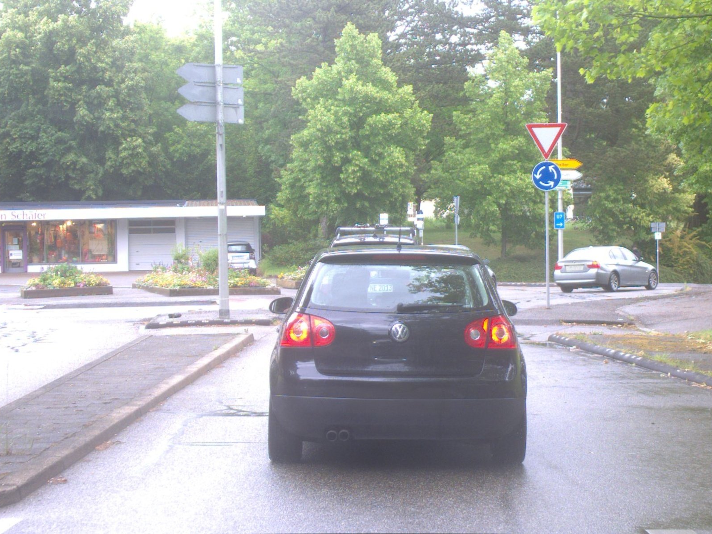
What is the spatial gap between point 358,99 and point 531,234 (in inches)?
419

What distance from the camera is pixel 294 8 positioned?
73281mm

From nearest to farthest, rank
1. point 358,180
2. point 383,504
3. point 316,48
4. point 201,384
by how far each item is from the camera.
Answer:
point 383,504
point 201,384
point 358,180
point 316,48

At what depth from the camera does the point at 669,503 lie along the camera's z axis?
8.91 m

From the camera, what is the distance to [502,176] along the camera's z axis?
6836 centimetres

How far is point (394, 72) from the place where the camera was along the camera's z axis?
66711 mm

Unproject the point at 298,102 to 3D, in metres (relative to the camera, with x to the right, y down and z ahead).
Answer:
(-2.94, -8.38, 78.06)

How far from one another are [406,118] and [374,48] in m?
4.14

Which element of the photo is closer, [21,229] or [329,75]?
[329,75]

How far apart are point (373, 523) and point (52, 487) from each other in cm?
208

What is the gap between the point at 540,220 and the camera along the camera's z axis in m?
68.9

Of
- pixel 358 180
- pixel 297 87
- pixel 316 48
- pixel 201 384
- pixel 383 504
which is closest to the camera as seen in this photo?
pixel 383 504

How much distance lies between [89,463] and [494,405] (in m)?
2.76

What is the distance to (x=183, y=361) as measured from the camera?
18244 mm

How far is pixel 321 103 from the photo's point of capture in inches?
2585

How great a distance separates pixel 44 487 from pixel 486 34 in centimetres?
6920

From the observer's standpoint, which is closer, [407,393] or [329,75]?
[407,393]

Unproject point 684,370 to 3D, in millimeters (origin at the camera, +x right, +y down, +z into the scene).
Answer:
(3797, 1196, 17606)

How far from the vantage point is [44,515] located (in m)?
8.45

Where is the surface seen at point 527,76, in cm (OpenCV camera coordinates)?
(799, -878, 7066)

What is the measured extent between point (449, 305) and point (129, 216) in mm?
63497

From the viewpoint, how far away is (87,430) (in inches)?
446

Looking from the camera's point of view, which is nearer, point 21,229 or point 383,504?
point 383,504
